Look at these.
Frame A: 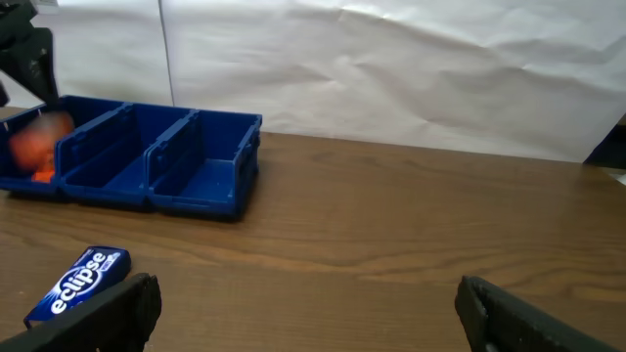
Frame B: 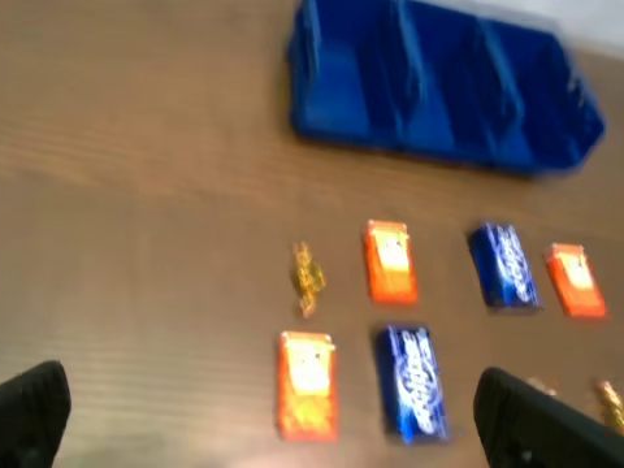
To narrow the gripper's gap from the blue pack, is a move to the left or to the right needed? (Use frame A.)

left

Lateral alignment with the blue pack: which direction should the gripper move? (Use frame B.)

right

